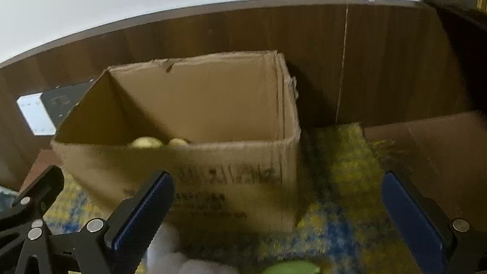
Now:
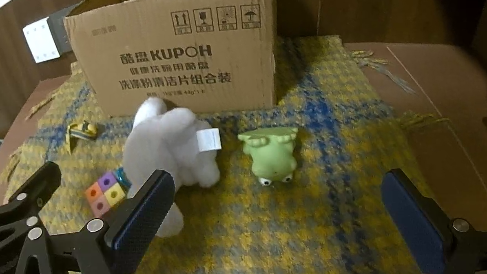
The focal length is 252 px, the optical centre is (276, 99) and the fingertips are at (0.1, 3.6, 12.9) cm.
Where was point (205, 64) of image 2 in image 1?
[219, 206]
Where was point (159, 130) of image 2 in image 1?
out of view
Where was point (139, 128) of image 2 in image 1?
[157, 272]
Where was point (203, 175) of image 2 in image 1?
out of view
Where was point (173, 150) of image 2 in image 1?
out of view
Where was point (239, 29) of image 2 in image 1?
[256, 183]
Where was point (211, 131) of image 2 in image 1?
out of view
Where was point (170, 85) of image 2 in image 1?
[181, 215]
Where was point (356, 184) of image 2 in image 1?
out of view
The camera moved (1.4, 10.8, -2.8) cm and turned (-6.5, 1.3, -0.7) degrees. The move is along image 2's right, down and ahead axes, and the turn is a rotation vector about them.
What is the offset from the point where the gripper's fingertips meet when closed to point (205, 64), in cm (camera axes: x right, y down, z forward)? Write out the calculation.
In image 1: (219, 206)
Lens distortion: too large to triangulate
Depth by eye ≈ 24.5 cm
Right of the camera ≈ -7.1 cm
Down from the camera ≈ -3.6 cm
Offset = (right, down, depth) − fingertips = (-7.1, -3.6, 24.5) − (0.1, 3.6, 12.9) = (-7.2, -7.2, 11.6) cm
Between the fingers? no
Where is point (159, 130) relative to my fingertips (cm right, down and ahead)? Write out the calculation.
In image 1: out of view, so can't triangulate
Depth by eye ≈ 19.6 cm
Right of the camera ≈ -9.9 cm
Down from the camera ≈ 2.6 cm
Offset = (right, down, depth) − fingertips = (-9.9, 2.6, 19.6) − (0.1, 3.6, 12.9) = (-10.0, -1.0, 6.7) cm
Between the fingers? no
